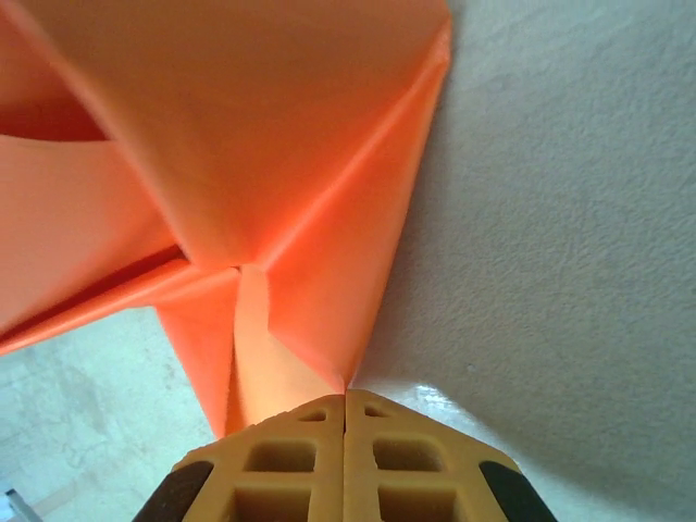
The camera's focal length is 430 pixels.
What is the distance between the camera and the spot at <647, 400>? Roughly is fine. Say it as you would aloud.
seven centimetres

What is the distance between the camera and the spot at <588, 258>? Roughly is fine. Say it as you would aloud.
seven centimetres

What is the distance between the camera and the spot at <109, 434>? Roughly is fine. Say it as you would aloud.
twenty-five centimetres

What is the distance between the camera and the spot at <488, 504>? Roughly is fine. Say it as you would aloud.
five centimetres

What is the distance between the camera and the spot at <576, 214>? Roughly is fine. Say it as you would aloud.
seven centimetres

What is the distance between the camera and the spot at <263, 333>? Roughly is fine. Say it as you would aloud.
twelve centimetres

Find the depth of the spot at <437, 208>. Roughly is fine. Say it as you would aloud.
nine centimetres

